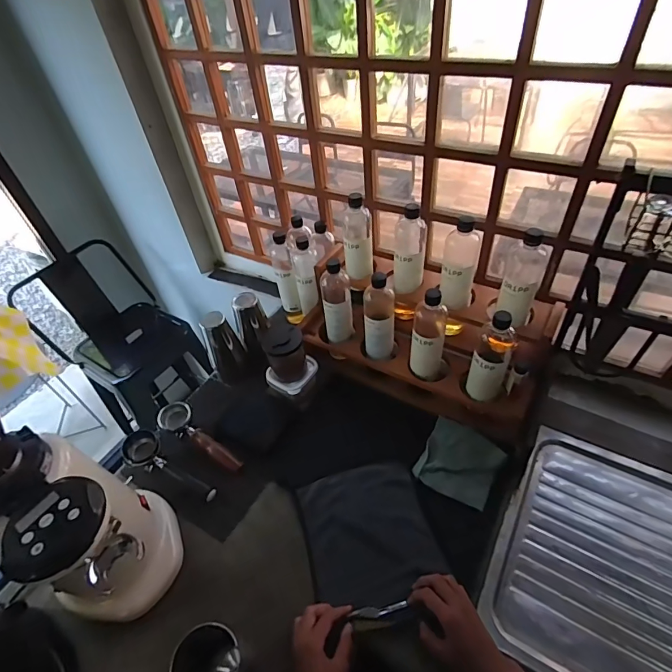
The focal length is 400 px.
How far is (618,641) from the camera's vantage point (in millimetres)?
633

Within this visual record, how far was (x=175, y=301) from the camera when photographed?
1669mm

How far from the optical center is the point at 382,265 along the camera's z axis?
0.980m

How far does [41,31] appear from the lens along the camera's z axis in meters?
1.019

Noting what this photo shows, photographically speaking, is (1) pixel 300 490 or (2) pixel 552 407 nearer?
(1) pixel 300 490

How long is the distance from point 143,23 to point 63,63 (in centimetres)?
28.5

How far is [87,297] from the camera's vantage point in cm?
143.2

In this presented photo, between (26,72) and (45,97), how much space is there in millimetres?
68

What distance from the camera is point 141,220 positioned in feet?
4.490

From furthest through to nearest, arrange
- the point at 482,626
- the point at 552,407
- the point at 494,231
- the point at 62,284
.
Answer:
the point at 62,284
the point at 552,407
the point at 494,231
the point at 482,626

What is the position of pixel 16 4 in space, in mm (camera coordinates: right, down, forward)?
(-803, -833, 1013)

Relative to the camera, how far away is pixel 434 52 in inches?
25.97

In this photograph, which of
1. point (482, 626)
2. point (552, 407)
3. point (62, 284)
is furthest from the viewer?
point (62, 284)

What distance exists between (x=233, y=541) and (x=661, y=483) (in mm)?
838

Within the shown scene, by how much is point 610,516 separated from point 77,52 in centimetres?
156.8

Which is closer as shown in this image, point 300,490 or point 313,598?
point 313,598

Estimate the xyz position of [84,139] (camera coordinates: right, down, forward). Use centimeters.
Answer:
(-76.8, -60.1, 123.1)

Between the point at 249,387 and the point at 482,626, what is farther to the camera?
the point at 249,387

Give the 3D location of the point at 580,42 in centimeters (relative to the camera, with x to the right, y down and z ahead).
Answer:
(70.6, -84.8, 116.2)

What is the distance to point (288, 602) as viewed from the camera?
2.211 ft

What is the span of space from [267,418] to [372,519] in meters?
0.344

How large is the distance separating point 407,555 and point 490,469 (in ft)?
0.752

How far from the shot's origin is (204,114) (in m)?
1.058
